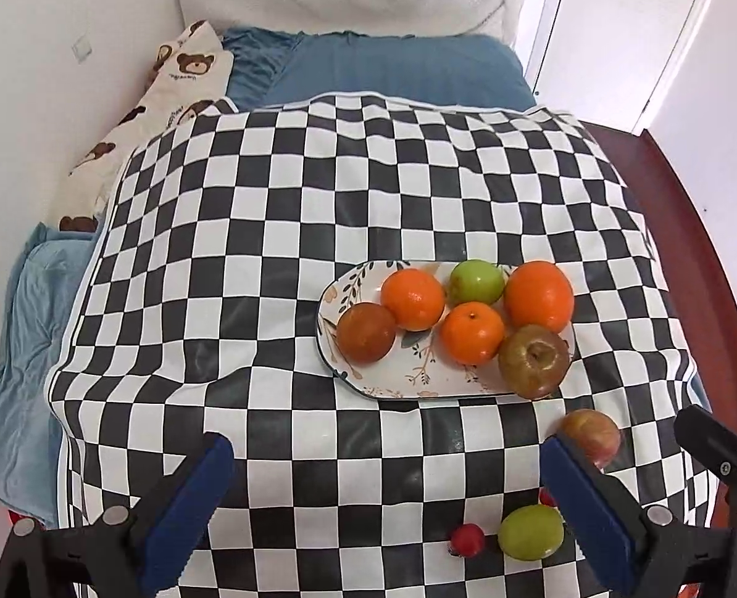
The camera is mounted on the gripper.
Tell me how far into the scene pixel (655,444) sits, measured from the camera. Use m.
0.297 meters
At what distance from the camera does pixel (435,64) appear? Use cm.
125.7 centimeters
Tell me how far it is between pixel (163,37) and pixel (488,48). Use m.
1.444 meters
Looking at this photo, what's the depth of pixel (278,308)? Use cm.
38.1 centimeters
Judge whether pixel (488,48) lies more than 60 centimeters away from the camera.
Yes
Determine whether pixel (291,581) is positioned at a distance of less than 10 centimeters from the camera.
No
